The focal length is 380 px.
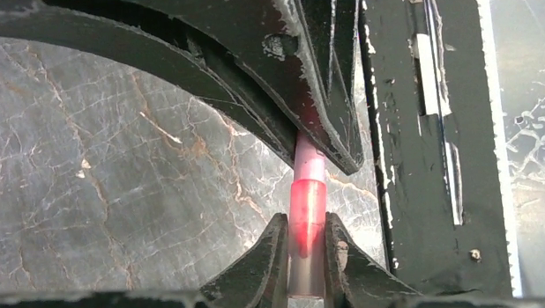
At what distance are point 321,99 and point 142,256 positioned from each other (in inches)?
8.09

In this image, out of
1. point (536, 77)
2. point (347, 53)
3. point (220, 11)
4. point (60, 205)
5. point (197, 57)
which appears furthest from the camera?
point (536, 77)

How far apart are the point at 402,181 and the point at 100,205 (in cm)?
22.7

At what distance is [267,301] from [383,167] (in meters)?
0.253

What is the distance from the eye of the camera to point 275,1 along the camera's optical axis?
72 mm

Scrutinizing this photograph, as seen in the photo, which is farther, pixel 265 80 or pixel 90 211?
pixel 90 211

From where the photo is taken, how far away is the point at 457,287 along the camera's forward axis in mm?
308

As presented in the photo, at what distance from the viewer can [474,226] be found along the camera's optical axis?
315 millimetres

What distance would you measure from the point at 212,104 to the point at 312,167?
0.130 feet

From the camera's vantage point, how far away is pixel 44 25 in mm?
73

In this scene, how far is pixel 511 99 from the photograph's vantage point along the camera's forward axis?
332 millimetres

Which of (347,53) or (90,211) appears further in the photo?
(90,211)

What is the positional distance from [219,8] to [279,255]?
62mm

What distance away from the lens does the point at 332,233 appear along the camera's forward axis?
115 mm

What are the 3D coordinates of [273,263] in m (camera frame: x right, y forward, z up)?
(0.000, 0.094, -0.027)

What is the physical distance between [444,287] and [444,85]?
0.571 feet

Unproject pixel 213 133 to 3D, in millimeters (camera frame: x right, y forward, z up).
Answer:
(-41, 282, 15)

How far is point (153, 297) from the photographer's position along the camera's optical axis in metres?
0.036

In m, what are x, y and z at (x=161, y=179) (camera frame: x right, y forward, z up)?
(-0.076, 0.272, -0.018)

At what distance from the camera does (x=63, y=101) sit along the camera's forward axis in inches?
10.42

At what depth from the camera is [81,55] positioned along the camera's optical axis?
269 mm

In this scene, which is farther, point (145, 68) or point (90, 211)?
point (90, 211)

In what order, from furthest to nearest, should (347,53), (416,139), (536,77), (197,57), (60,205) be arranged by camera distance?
(536,77), (416,139), (60,205), (347,53), (197,57)
